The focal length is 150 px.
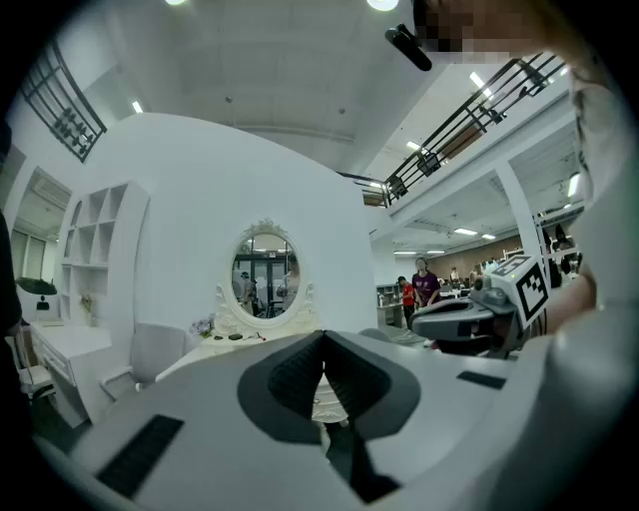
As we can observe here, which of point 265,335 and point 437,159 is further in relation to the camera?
point 437,159

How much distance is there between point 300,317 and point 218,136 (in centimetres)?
182.3

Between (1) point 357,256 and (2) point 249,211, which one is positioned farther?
(1) point 357,256

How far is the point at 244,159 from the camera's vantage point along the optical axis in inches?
42.47

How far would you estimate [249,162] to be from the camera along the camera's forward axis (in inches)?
42.56

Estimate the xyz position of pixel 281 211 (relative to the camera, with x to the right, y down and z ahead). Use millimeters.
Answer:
(-280, -328, 1045)

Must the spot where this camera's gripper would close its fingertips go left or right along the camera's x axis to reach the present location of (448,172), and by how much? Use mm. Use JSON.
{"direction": "right", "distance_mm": 1906}

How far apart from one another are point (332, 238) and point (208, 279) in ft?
2.972

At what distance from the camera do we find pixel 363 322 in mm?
1037

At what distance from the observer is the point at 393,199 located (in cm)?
317.1

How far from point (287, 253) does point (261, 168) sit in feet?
2.474

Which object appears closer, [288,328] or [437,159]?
[288,328]

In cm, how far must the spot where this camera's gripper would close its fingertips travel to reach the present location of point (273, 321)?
87.9

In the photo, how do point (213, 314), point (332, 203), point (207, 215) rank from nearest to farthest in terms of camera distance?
point (213, 314)
point (207, 215)
point (332, 203)

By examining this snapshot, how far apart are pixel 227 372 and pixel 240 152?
1575mm

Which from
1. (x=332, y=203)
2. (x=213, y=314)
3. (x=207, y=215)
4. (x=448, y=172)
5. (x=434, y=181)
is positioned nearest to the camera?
(x=213, y=314)

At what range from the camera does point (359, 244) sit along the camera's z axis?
1.169m

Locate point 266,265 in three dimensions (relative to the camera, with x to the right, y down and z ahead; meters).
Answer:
(-0.357, 0.064, 0.968)

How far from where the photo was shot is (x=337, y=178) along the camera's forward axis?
4.148 feet

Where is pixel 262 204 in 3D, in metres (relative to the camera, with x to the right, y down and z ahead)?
(-0.419, -0.381, 1.023)

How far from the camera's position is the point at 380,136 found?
123.75 inches

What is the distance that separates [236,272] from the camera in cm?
90.2

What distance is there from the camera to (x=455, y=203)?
208.1 cm

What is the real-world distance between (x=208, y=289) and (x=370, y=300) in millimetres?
1140

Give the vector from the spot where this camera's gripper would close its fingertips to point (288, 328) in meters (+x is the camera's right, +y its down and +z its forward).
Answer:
(-0.207, 0.403, 0.773)

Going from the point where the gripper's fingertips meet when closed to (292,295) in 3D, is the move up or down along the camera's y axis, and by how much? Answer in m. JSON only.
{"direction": "down", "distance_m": 0.208}

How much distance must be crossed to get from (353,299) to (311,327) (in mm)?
365
